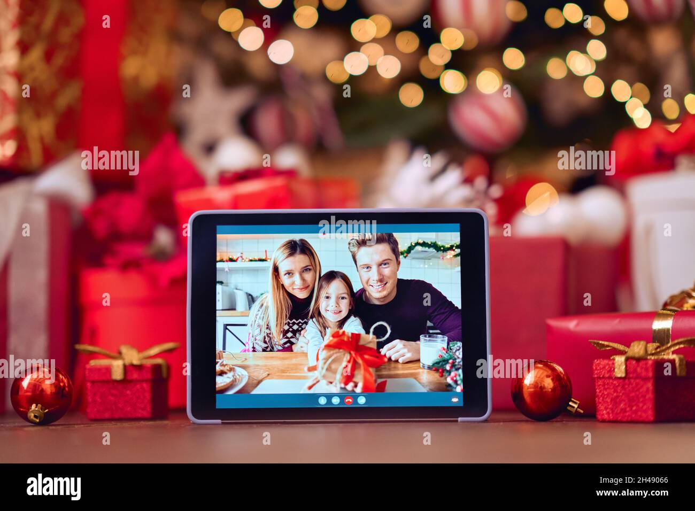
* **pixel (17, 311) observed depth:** 107.0cm.
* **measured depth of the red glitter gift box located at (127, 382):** 94.7cm.
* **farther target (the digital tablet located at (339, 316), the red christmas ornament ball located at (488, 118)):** The red christmas ornament ball.
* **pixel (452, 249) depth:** 91.2cm.
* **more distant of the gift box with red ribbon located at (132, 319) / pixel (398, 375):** The gift box with red ribbon located at (132, 319).
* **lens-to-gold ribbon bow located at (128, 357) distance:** 94.8cm.
